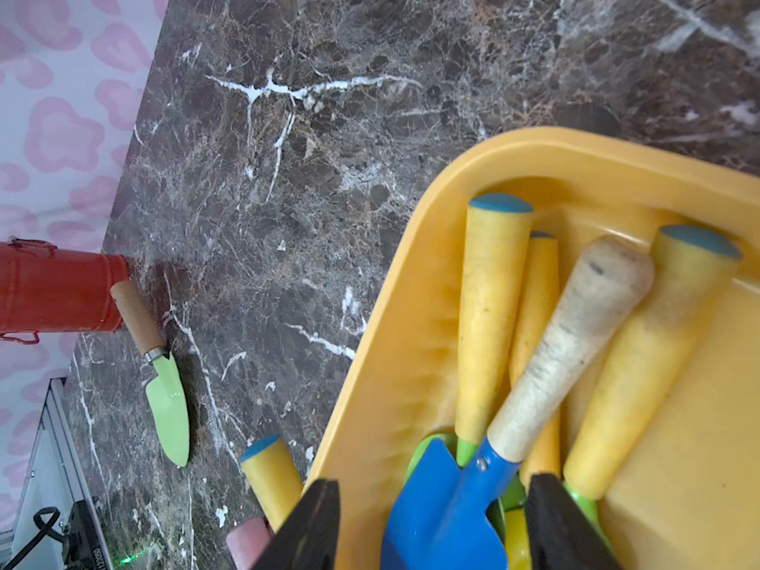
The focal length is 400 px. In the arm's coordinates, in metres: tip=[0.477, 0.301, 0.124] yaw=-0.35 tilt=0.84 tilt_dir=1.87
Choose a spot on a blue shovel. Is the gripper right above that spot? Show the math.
Blue shovel: pixel (443, 569)
Going straight down, the gripper lands at: (531, 445)
Offset right in the picture ≈ -0.050 m
Offset up in the picture ≈ -0.061 m
Picture right, in the arm's axes = (cos(yaw), sin(yaw)) = (cos(-0.35), sin(-0.35)) = (0.939, -0.343)
Picture up, in the arm's axes = (-sin(yaw), cos(yaw)) = (0.343, 0.939)
Move = offset right × picture right + offset up × picture up = -0.050 × (0.939, -0.343) + (-0.061) × (0.343, 0.939) = (-0.068, -0.040) m
Goal = tip + move = (0.477, 0.301) + (-0.068, -0.040) = (0.409, 0.261) m
Length of the move = √((-0.068)² + (-0.040)²) = 0.079 m
Lined up (within 0.02 m)? 0.079 ≥ 0.02, so no
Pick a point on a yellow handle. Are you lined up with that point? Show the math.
Yellow handle: pixel (693, 254)
Going straight down, the gripper lands at: (531, 445)
Offset right in the picture ≈ 0.056 m
Offset up in the picture ≈ 0.061 m
Picture right, in the arm's axes = (cos(yaw), sin(yaw)) = (cos(-0.35), sin(-0.35)) = (0.939, -0.343)
Picture up, in the arm's axes = (-sin(yaw), cos(yaw)) = (0.343, 0.939)
Move = offset right × picture right + offset up × picture up = 0.056 × (0.939, -0.343) + 0.061 × (0.343, 0.939) = (0.074, 0.038) m
Goal = tip + move = (0.477, 0.301) + (0.074, 0.038) = (0.551, 0.339) m
Length of the move = √(0.074² + 0.038²) = 0.083 m
Lined up (within 0.02 m)? 0.083 ≥ 0.02, so no
